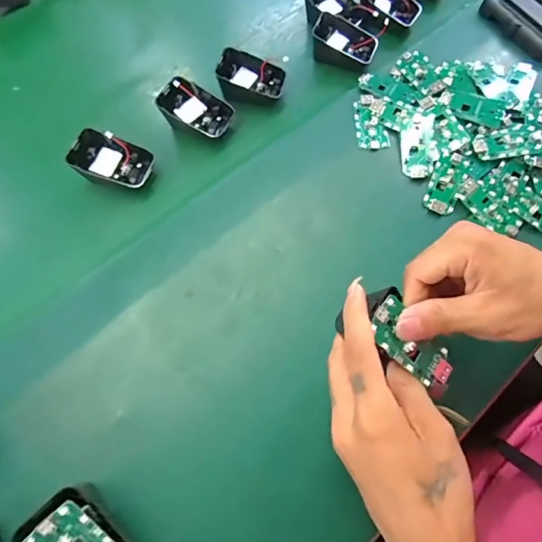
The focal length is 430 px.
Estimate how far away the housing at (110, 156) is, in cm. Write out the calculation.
Edge pixels: (74, 143), (150, 178)
Real span: about 7.8 cm
Span in pixels = sqrt((150 - 74)^2 + (178 - 143)^2) = 84 px
Depth = focal length * real span / span in pixels = 430 * 7.8 / 84 = 39.9 cm
